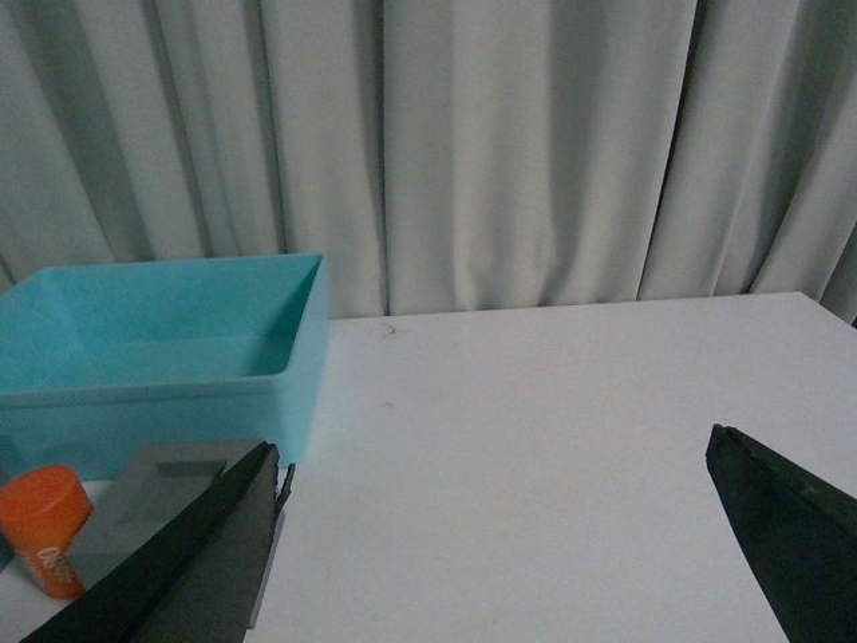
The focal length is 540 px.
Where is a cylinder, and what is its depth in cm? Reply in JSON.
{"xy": [43, 527], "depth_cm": 32.9}
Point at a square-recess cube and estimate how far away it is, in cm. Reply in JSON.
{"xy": [154, 494], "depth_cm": 34.9}
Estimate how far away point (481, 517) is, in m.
0.408
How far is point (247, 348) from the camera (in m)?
0.615
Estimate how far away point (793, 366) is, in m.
0.560
